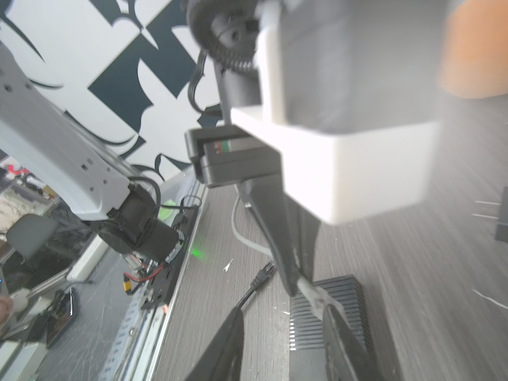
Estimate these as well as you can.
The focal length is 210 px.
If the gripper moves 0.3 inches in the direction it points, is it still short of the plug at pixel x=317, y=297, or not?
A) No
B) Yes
B
